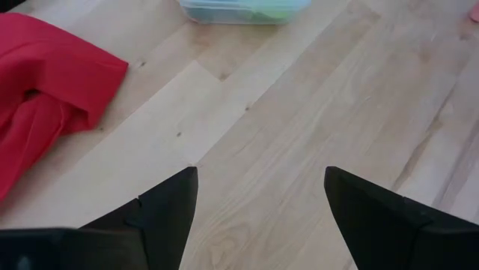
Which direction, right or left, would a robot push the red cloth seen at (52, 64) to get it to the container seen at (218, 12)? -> Right
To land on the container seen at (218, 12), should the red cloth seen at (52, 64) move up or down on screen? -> Up
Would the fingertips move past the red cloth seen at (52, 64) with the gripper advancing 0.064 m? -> No
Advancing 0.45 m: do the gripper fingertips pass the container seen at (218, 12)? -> Yes
